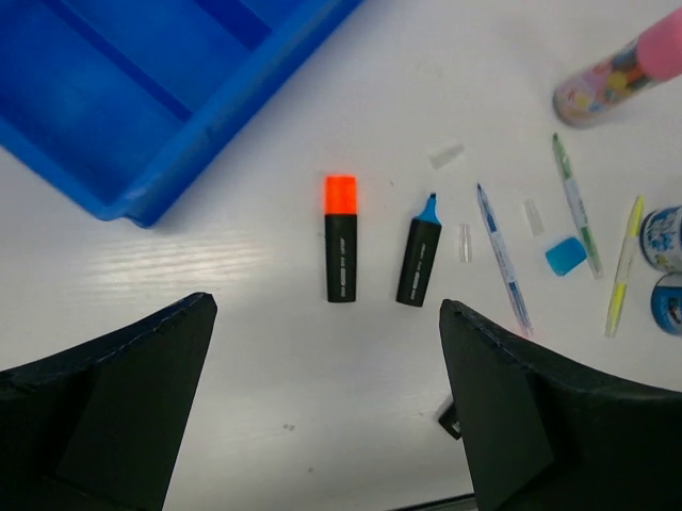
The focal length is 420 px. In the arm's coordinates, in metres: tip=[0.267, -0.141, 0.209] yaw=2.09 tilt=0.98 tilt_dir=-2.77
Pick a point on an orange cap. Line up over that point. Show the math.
Orange cap: at (339, 186)
Where the gripper would land: (283, 298)
Offset right in the picture: about 0.043 m
Offset up in the picture: about 0.091 m
Picture right, in the arm's axes = (cos(yaw), sin(yaw)) = (cos(2.09), sin(2.09)) = (-0.496, 0.868)
Picture up, in the arm's axes = (-sin(yaw), cos(yaw)) = (-0.868, -0.496)
Move = offset right * picture right + offset up * picture up = 0.043 * (-0.496, 0.868) + 0.091 * (-0.868, -0.496) = (-0.100, -0.008) m
Goal = tip + move = (0.267, -0.141) + (-0.100, -0.008) = (0.167, -0.149) m
Distance to move = sqrt((-0.100)^2 + (-0.008)^2) = 0.100 m
Lined up before moving (within 0.02 m)? 0.100 >= 0.02, so no
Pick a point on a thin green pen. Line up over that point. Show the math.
Thin green pen: at (569, 183)
Where the gripper would land: (283, 298)
Offset right in the picture: about 0.269 m
Offset up in the picture: about 0.109 m
Picture right, in the arm's axes = (cos(yaw), sin(yaw)) = (cos(2.09), sin(2.09)) = (-0.496, 0.868)
Picture up, in the arm's axes = (-sin(yaw), cos(yaw)) = (-0.868, -0.496)
Move = offset right * picture right + offset up * picture up = 0.269 * (-0.496, 0.868) + 0.109 * (-0.868, -0.496) = (-0.228, 0.179) m
Goal = tip + move = (0.267, -0.141) + (-0.228, 0.179) = (0.039, 0.038) m
Distance to move = sqrt((-0.228)^2 + 0.179^2) = 0.290 m
Lined up before moving (within 0.02 m)? 0.290 >= 0.02, so no
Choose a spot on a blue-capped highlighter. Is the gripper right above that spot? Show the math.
Blue-capped highlighter: at (424, 228)
Where the gripper would land: (283, 298)
Offset right in the picture: about 0.117 m
Offset up in the picture: about 0.059 m
Picture right, in the arm's axes = (cos(yaw), sin(yaw)) = (cos(2.09), sin(2.09)) = (-0.496, 0.868)
Picture up, in the arm's axes = (-sin(yaw), cos(yaw)) = (-0.868, -0.496)
Move = offset right * picture right + offset up * picture up = 0.117 * (-0.496, 0.868) + 0.059 * (-0.868, -0.496) = (-0.109, 0.072) m
Goal = tip + move = (0.267, -0.141) + (-0.109, 0.072) = (0.158, -0.069) m
Distance to move = sqrt((-0.109)^2 + 0.072^2) = 0.131 m
Lined up (within 0.02 m)? 0.131 >= 0.02, so no
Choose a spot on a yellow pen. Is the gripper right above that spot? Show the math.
Yellow pen: at (629, 249)
Where the gripper would land: (283, 298)
Offset right in the picture: about 0.334 m
Offset up in the picture: about 0.048 m
Picture right, in the arm's axes = (cos(yaw), sin(yaw)) = (cos(2.09), sin(2.09)) = (-0.496, 0.868)
Picture up, in the arm's axes = (-sin(yaw), cos(yaw)) = (-0.868, -0.496)
Move = offset right * picture right + offset up * picture up = 0.334 * (-0.496, 0.868) + 0.048 * (-0.868, -0.496) = (-0.207, 0.266) m
Goal = tip + move = (0.267, -0.141) + (-0.207, 0.266) = (0.060, 0.125) m
Distance to move = sqrt((-0.207)^2 + 0.266^2) = 0.337 m
Lined up (within 0.02 m)? 0.337 >= 0.02, so no
